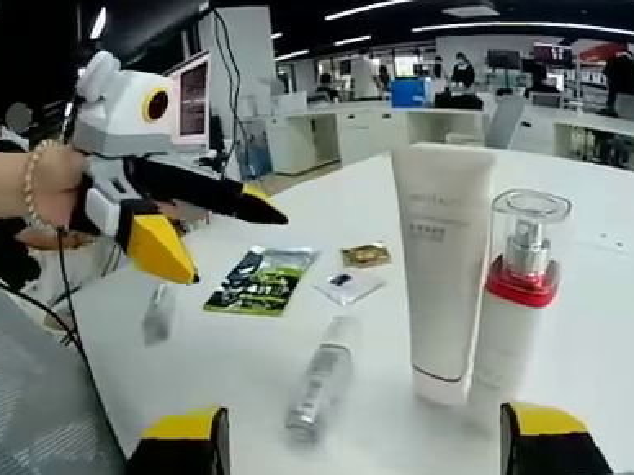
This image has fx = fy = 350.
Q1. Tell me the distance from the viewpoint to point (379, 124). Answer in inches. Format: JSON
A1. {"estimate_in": 110.9}

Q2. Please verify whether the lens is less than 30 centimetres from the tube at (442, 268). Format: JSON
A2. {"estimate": true}

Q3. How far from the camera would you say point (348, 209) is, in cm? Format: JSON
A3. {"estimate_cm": 65.1}

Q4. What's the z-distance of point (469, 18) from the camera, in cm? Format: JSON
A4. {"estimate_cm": 464.9}

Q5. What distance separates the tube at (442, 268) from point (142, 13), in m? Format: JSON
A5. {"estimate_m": 0.904}

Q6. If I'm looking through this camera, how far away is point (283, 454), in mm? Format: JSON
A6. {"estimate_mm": 217}

